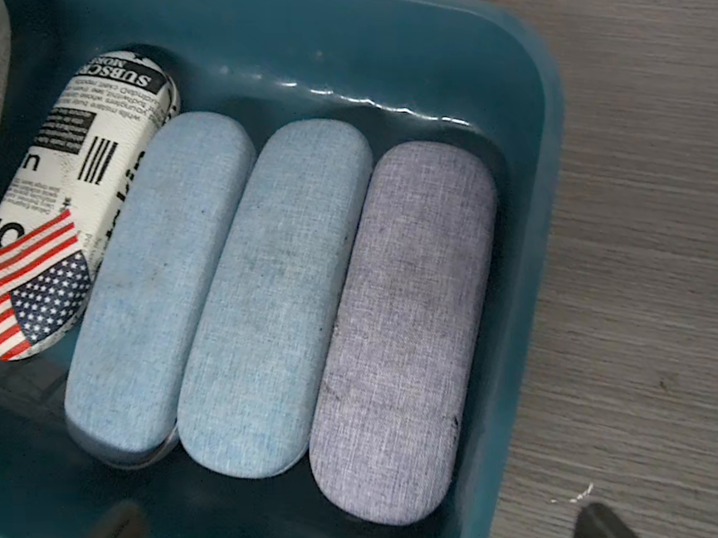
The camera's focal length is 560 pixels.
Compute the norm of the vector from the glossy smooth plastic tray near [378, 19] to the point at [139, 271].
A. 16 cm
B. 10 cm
A
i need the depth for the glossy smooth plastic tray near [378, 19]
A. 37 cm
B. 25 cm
B
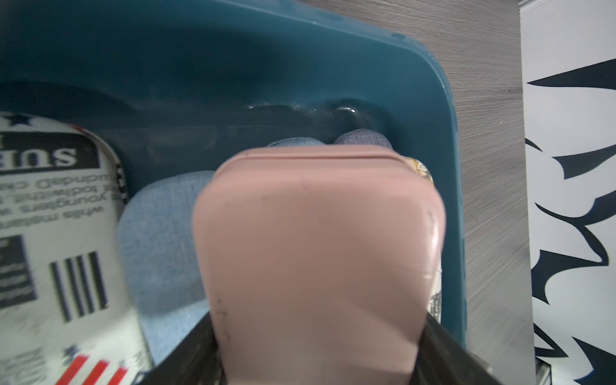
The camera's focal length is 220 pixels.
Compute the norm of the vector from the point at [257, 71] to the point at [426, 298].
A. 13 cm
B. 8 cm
A
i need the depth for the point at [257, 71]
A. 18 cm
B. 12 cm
B
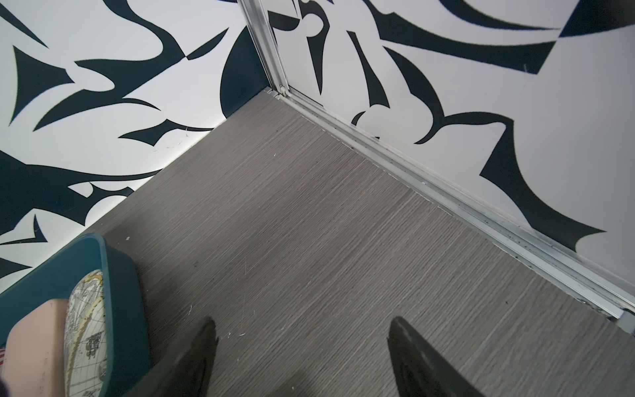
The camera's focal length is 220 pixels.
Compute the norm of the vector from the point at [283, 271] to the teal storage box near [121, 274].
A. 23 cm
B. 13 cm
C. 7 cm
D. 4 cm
A
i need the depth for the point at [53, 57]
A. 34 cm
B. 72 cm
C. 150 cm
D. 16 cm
A
